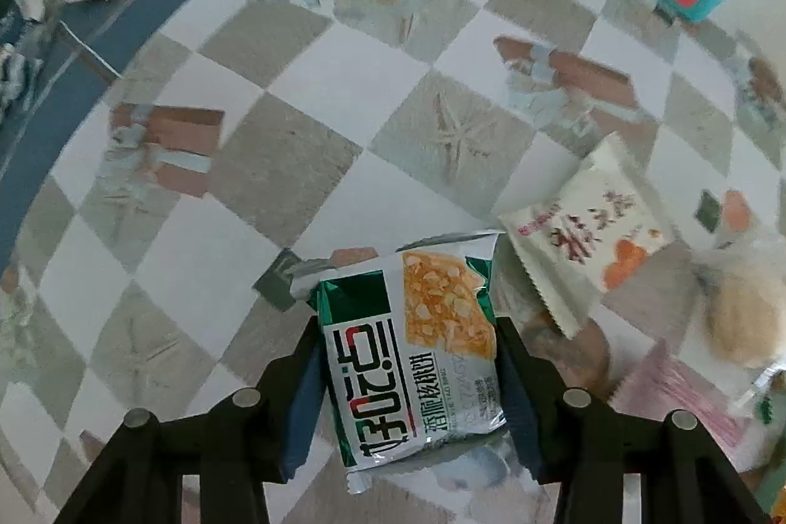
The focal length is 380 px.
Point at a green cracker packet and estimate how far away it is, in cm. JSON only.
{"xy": [407, 321], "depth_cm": 10.3}
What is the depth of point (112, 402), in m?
0.14
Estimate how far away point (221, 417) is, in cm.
6.8
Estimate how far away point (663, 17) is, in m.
0.22
